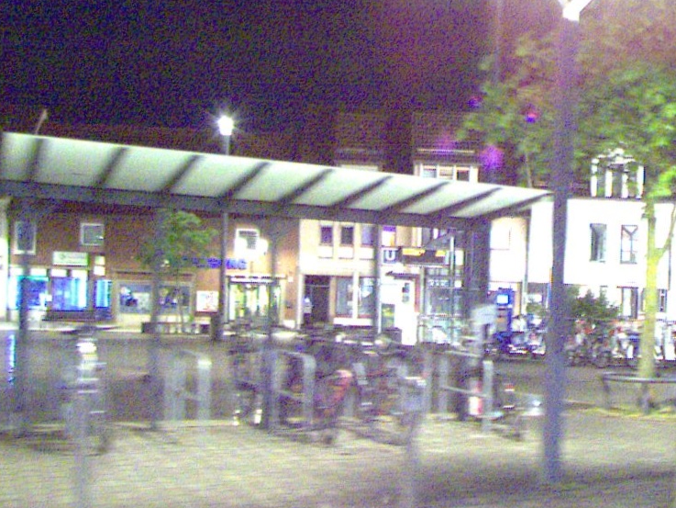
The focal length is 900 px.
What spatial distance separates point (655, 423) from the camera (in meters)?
9.88

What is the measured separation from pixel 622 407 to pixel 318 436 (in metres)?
4.99

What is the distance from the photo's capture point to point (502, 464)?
733cm

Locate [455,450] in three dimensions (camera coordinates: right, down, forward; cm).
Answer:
(106, 167, 789)

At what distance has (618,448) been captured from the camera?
8124 millimetres

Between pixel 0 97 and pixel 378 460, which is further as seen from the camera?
pixel 0 97

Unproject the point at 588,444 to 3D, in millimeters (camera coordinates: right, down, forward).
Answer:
(2419, 1752, 8397)

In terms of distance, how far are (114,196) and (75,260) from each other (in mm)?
41429

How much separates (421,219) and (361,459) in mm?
3654

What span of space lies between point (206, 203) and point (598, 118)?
16.6 ft

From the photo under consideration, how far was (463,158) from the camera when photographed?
47863 millimetres

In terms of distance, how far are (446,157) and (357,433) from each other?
40085 mm

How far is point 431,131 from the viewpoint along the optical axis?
4885cm

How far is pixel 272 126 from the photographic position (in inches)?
2101

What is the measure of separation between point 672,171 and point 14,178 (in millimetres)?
7260

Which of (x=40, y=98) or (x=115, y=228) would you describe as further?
(x=40, y=98)

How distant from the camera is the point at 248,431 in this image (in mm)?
8831

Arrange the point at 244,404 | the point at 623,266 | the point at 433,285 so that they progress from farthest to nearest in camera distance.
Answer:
1. the point at 623,266
2. the point at 433,285
3. the point at 244,404

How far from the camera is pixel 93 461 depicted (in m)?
7.18

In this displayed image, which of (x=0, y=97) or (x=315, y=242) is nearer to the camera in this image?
(x=315, y=242)

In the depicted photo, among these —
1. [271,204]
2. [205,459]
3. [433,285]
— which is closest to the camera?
[205,459]

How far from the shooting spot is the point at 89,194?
9.06 m

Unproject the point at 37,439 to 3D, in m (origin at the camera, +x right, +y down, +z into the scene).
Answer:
(-2.60, 1.56, 8.12)
